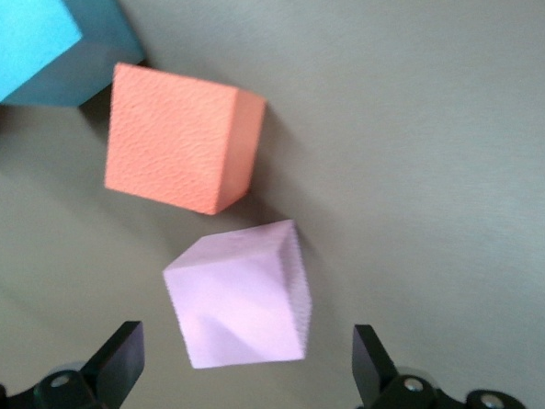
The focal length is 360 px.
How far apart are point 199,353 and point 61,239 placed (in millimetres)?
151

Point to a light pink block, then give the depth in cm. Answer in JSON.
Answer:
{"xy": [242, 305], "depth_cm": 17.7}

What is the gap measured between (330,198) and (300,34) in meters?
0.098

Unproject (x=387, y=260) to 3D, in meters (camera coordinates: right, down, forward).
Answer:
(0.072, 0.035, 0.223)

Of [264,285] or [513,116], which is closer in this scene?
[264,285]

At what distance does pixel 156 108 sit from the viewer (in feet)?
0.544

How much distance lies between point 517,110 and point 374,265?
0.385 ft

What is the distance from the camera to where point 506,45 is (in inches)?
7.37

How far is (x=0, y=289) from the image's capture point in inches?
11.18

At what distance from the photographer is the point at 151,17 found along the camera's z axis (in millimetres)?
218

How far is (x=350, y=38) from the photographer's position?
0.200 m

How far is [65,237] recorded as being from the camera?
0.262m

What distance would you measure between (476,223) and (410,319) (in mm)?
73

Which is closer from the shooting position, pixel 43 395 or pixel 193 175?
pixel 43 395

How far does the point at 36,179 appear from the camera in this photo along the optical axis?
256 millimetres

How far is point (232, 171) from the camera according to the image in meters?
0.186

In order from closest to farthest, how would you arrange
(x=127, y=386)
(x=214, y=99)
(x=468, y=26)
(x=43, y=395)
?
(x=43, y=395) → (x=127, y=386) → (x=214, y=99) → (x=468, y=26)

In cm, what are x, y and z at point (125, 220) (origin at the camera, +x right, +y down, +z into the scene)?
(-10.4, 1.1, 25.0)
